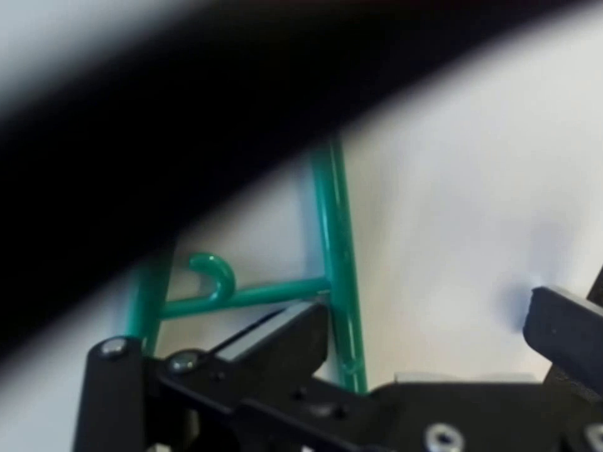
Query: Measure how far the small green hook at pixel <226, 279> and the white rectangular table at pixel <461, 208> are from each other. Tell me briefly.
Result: That's roughly 7.2 cm.
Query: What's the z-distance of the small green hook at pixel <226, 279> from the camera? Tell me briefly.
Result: The camera is 12.6 cm from the small green hook at pixel <226, 279>.
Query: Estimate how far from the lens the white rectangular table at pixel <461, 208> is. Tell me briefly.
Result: About 12.5 cm.
